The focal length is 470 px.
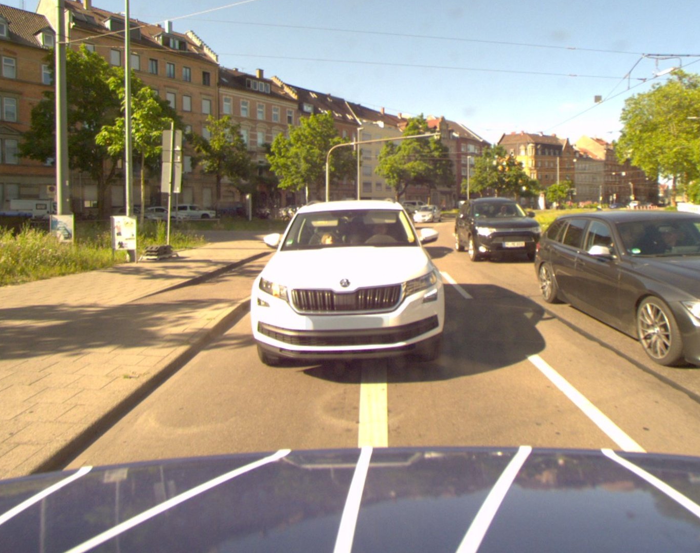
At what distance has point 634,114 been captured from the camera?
57.5 meters

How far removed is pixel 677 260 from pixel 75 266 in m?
12.0

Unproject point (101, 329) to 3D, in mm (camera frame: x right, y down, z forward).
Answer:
(-3324, 684, 6610)

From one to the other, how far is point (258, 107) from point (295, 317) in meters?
60.4

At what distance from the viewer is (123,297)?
8813mm

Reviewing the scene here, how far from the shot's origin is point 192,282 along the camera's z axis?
424 inches

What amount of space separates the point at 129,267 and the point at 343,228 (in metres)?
9.25

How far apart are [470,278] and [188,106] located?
165 ft

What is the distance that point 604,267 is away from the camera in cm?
513

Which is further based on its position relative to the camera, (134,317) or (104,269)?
(104,269)

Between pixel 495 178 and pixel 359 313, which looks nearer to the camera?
pixel 359 313

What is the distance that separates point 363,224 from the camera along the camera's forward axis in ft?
18.4

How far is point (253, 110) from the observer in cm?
5847

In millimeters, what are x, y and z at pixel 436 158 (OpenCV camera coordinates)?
(11413, -15403, 58971)

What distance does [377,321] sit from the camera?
157 inches

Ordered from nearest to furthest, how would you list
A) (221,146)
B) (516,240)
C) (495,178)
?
(516,240) → (221,146) → (495,178)

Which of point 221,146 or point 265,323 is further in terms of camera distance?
point 221,146

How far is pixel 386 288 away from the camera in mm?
4239

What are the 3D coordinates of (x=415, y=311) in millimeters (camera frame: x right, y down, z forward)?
(605, 300, 4284)

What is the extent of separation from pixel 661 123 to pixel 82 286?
68.0m

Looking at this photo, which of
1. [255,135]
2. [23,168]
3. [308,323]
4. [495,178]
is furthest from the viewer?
[495,178]

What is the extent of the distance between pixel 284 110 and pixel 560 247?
6102 centimetres

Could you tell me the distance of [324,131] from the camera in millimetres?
45680
